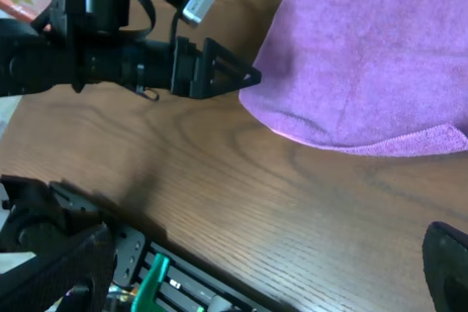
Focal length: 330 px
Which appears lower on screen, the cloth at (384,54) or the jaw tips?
the jaw tips

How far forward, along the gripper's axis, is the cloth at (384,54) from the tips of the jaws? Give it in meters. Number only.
0.310

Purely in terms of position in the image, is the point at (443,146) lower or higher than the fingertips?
higher

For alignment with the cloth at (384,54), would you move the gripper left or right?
right

